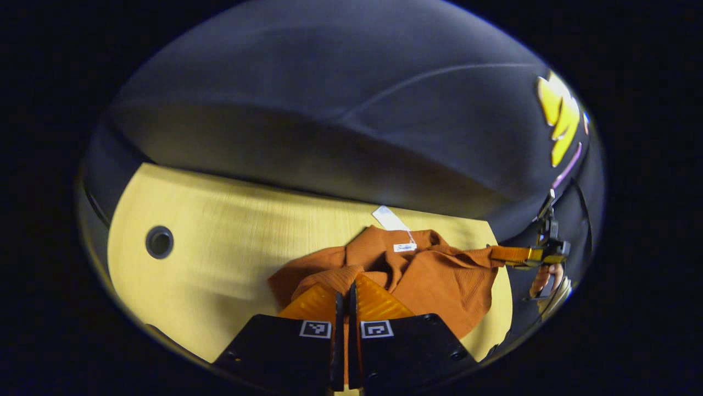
### Pixel column 379, row 294 is how far from the camera (centimeters)? Just the number.
10

### Give a pixel on a white tag, and its distance along the optical axis in centimeters.
column 389, row 219, 31 cm

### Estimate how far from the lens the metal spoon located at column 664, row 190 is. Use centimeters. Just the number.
metal spoon not found

### How far off is pixel column 316, row 218 from pixel column 333, row 251 (centimeters)? Just the number.
6

### Does the photo show a light wooden table?
yes

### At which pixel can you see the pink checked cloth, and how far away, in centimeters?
not found

